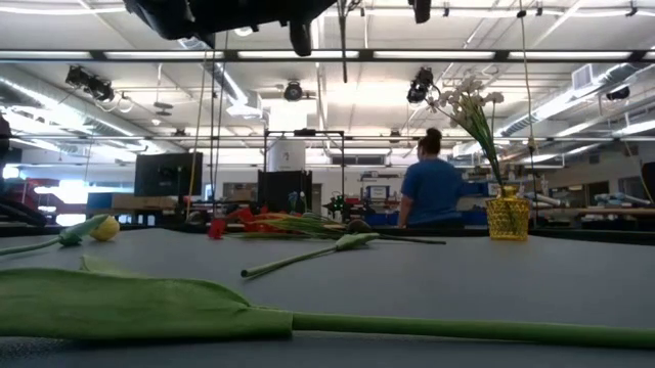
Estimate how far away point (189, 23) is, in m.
0.47
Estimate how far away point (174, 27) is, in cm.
44.8
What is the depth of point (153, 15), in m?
0.42
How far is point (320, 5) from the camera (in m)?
0.45
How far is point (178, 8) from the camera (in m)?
0.42
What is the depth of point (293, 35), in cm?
49.8
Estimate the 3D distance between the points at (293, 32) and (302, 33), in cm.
2.2
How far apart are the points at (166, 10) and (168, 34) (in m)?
0.04
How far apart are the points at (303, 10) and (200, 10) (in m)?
0.14
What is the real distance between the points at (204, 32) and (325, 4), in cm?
16.7
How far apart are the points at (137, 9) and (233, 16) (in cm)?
12.7
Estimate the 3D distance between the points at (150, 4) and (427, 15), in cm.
37.6
